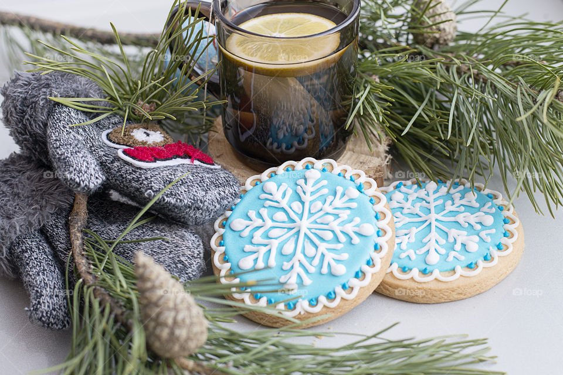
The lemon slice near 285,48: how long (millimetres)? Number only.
60
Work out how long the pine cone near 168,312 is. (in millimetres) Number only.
45
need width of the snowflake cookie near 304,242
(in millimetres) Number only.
94
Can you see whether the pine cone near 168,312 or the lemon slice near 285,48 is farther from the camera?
lemon slice
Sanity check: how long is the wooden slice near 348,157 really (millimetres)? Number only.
108
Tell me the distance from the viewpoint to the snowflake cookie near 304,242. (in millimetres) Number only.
405
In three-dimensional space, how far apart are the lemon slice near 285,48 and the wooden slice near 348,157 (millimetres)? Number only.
95
